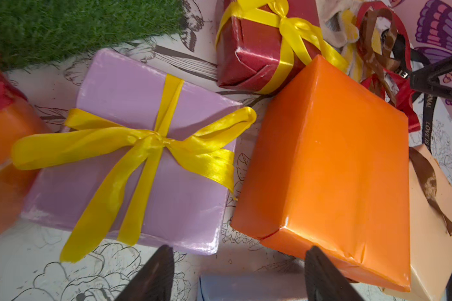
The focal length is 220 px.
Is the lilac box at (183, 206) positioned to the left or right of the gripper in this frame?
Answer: left
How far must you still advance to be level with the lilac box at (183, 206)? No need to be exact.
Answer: 65mm
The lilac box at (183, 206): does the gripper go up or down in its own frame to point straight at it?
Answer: down
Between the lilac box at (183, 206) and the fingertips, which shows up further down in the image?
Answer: the fingertips
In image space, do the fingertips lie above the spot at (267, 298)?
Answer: yes
